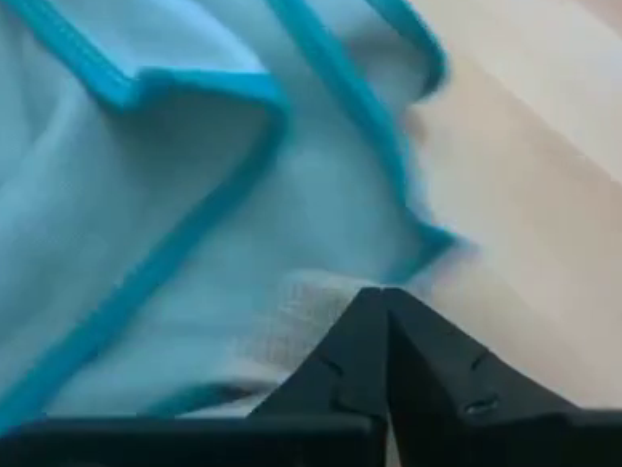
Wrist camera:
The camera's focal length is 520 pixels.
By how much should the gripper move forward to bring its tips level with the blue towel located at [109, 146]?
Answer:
About 2.3cm.
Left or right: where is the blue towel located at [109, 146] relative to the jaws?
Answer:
Left.
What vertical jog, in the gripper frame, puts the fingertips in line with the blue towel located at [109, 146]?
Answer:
Up by 2.8cm.
